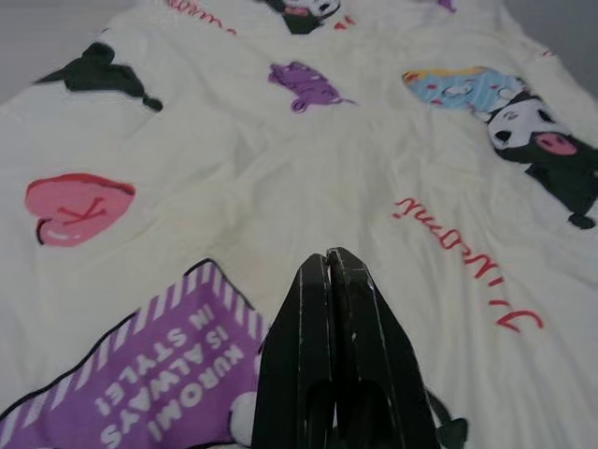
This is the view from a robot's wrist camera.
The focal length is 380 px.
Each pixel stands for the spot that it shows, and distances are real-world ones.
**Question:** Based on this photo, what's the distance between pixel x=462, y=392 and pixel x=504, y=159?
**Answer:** From pixel x=462, y=392 to pixel x=504, y=159 it is 0.262 m.

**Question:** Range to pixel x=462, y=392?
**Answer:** The camera sees pixel x=462, y=392 at a depth of 0.225 m.

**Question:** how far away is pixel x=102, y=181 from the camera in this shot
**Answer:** Pixel x=102, y=181 appears at a camera distance of 0.289 m.

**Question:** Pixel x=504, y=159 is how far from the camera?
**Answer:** The z-distance from the camera to pixel x=504, y=159 is 0.392 m.

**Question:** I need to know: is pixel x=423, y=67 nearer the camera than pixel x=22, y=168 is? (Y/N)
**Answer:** N

